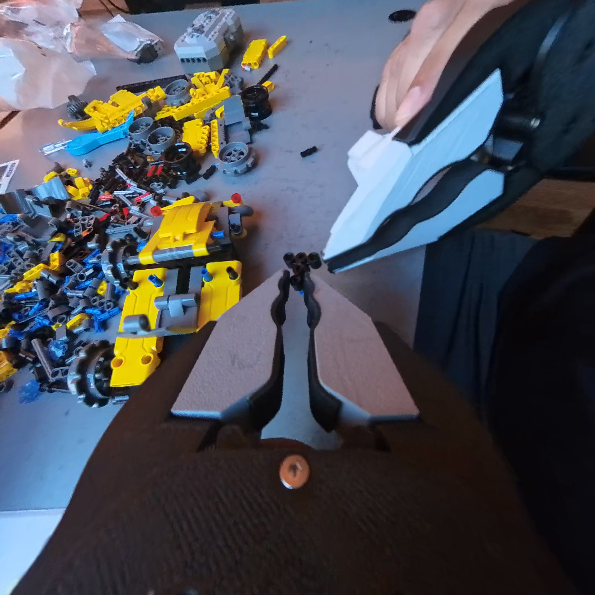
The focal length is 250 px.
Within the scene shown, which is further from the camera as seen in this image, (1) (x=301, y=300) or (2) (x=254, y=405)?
(1) (x=301, y=300)

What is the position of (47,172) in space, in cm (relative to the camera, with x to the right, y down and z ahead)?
(-28.1, -14.0, 28.0)

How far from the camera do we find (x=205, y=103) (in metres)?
0.284

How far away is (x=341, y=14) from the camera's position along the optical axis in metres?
0.353

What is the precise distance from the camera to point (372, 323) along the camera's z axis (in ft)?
0.308

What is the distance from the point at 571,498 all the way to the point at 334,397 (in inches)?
7.21

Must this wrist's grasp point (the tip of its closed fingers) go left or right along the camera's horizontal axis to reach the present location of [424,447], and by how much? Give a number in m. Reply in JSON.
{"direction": "right", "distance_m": 0.029}

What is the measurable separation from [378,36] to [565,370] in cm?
41.2

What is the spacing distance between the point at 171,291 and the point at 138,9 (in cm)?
80.9

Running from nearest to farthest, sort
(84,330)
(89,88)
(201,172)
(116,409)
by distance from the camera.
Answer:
(116,409) → (84,330) → (201,172) → (89,88)

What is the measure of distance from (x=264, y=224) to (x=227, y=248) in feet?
0.166

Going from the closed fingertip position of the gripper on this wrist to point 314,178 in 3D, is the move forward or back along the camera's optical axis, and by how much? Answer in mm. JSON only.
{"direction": "forward", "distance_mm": 76}

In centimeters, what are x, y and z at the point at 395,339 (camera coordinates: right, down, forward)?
(3.4, 1.5, 8.7)

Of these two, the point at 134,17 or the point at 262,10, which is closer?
the point at 262,10

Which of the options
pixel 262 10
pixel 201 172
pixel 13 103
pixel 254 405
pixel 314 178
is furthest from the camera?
pixel 262 10

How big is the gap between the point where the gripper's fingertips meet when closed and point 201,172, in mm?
182

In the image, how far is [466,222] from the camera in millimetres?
143

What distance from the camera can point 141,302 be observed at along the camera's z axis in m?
0.154

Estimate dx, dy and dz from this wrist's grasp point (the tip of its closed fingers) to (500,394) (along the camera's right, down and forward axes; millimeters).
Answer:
(162, 92, 46)

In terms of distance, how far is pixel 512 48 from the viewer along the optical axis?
0.307 feet

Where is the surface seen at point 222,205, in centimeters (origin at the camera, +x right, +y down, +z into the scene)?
(-6.0, -7.4, 20.0)

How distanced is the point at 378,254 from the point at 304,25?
425mm

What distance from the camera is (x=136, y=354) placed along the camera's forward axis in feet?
0.461

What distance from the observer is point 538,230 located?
89.1 centimetres

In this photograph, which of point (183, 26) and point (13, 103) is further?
point (183, 26)

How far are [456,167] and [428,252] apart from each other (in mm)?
164

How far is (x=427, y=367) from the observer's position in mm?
77
